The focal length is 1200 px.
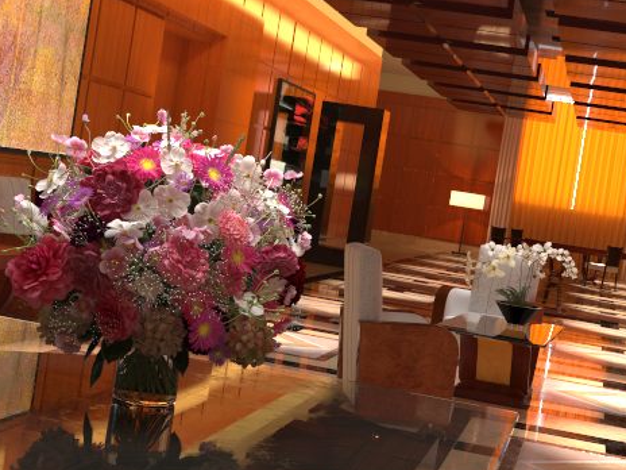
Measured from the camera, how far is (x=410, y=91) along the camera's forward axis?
2979 cm

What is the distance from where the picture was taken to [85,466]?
210cm

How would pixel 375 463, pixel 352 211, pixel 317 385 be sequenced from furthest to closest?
pixel 352 211
pixel 317 385
pixel 375 463

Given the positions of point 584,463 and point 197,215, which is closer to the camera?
point 197,215

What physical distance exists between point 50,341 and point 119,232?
1.06 feet

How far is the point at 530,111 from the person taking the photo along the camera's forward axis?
2391 centimetres

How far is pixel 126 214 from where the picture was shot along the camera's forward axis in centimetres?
247

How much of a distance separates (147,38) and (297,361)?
4624mm

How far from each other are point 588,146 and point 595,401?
20.9m

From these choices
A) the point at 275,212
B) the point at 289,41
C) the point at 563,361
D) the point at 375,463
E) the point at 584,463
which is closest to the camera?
the point at 375,463

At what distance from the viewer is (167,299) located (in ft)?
7.89

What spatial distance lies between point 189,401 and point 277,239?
43cm

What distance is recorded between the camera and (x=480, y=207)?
28475 millimetres

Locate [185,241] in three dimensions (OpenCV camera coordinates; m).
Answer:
(-0.26, 0.01, 2.47)

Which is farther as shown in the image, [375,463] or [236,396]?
[236,396]

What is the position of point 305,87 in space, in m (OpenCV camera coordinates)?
(-0.11, -2.22, 17.97)

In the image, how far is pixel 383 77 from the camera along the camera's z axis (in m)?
30.0

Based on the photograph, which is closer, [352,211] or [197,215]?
[197,215]

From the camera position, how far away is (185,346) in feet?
8.39

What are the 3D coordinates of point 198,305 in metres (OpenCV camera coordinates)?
(-0.24, 0.15, 2.52)

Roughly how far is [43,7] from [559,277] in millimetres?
16373

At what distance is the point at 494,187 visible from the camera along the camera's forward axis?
29.1 m

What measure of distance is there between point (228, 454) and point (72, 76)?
8324mm
